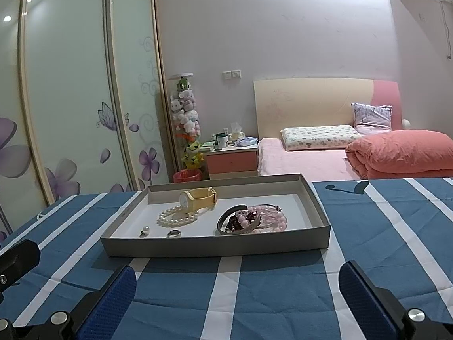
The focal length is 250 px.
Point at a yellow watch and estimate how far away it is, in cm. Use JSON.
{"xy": [206, 197], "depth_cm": 43.6}
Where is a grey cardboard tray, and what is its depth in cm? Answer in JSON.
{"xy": [307, 231], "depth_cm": 29.1}
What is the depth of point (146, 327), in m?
0.212
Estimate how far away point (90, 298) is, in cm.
7.2
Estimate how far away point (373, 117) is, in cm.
191.0
